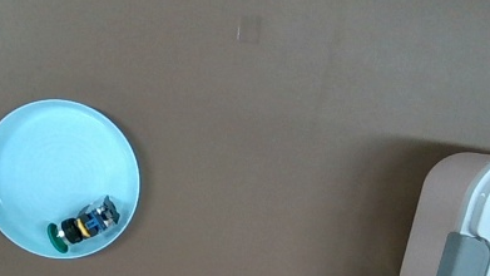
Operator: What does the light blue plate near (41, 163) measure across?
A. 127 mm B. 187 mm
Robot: B
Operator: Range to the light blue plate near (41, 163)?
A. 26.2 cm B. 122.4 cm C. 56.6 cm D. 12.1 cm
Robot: C
